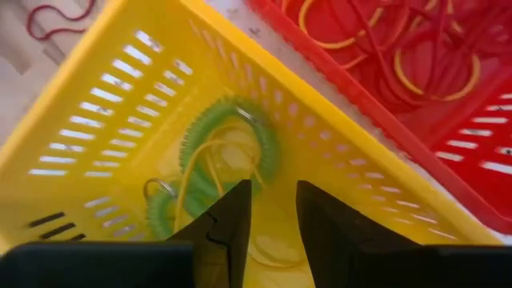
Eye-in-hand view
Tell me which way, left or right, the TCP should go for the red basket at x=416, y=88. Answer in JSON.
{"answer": "right"}

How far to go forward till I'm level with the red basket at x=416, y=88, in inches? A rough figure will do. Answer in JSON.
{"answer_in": 1}

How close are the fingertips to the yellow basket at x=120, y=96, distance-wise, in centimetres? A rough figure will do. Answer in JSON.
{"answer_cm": 8}

